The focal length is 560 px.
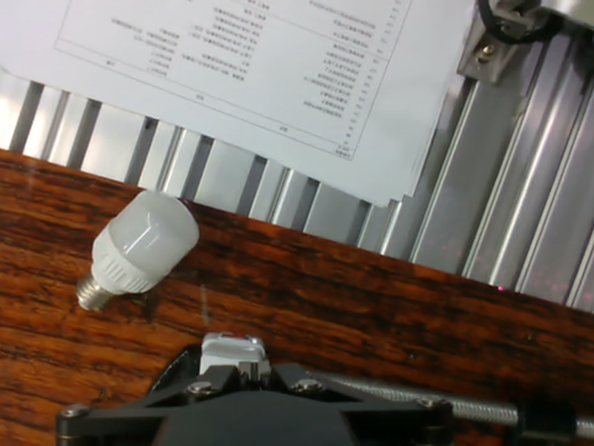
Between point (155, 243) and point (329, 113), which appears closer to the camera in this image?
point (155, 243)

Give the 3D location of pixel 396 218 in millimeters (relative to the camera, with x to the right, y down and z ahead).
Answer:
(69, -3, 393)

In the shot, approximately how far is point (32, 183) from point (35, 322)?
9.4 centimetres

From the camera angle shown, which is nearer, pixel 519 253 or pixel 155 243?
pixel 155 243

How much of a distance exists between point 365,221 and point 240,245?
89mm

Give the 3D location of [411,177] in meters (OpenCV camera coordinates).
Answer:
(0.079, -0.031, 0.390)

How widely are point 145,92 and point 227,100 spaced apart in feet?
0.181

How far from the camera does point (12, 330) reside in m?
0.373

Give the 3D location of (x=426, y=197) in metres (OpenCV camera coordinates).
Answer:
(0.090, -0.018, 0.394)

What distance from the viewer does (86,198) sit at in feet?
1.221

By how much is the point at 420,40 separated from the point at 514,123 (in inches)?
3.42

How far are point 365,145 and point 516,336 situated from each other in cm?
17.1

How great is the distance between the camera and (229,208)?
0.383 metres

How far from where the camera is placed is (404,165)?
0.389 meters

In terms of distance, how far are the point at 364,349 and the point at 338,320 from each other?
0.091 ft

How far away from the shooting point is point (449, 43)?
0.387 meters

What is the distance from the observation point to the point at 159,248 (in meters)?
0.329

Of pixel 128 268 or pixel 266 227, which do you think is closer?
pixel 128 268

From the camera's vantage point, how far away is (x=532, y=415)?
0.386m

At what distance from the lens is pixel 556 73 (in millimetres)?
396

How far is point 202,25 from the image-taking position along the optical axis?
37.2cm
